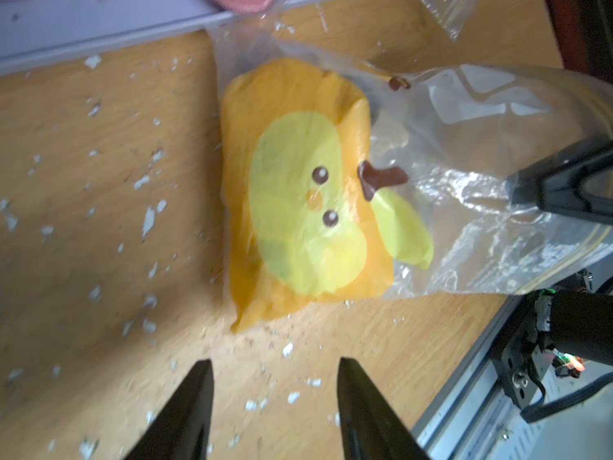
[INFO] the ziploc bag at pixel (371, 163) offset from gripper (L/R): 4.8 cm right
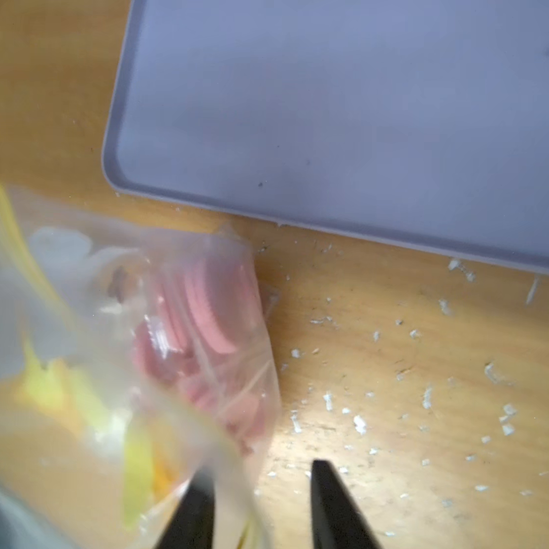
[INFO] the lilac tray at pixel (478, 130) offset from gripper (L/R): 13.2 cm right
